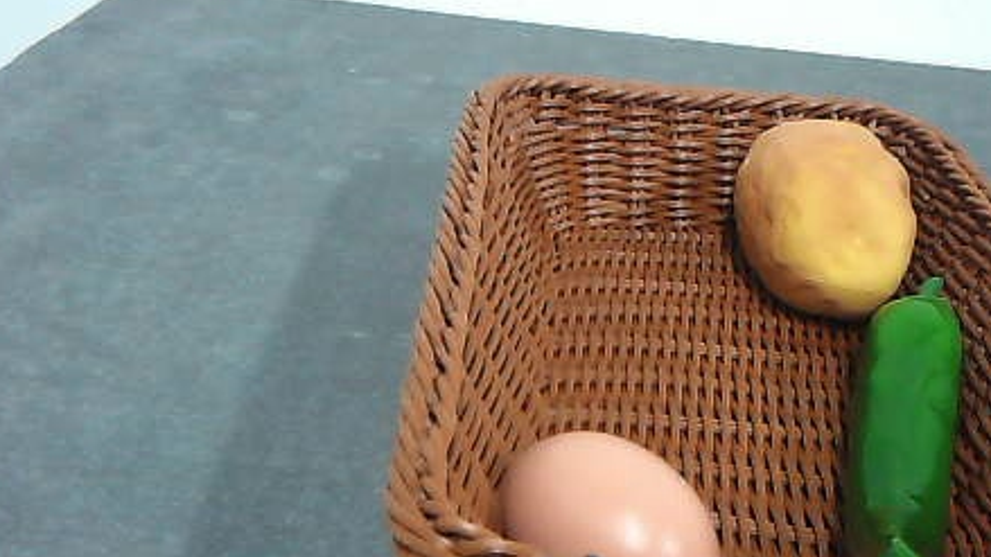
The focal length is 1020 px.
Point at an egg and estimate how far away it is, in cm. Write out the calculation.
Pixel: (585, 494)
Opposite edges: (501, 493), (702, 505)
Size in pixels = √((702 − 501)² + (505 − 493)²) = 201 px
Physical size ≈ 4.8 cm
Depth = focal length × physical size / size in pixels = 1020 × 4.8 / 201 = 24.4 cm
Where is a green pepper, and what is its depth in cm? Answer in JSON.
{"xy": [906, 377], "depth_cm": 31.1}
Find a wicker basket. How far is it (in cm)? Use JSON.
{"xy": [594, 303], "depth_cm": 38.6}
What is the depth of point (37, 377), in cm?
32.8
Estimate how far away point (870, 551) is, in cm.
25.6
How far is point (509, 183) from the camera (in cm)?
37.7
